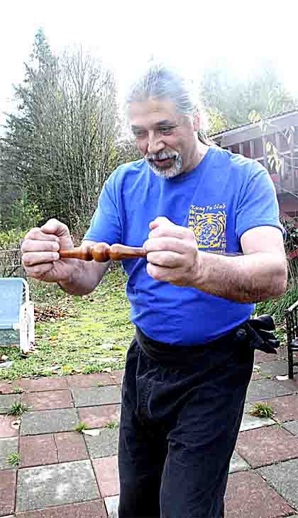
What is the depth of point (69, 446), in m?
3.551
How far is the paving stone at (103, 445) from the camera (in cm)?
360.2
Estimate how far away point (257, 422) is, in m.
3.865
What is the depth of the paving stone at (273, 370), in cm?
519.5
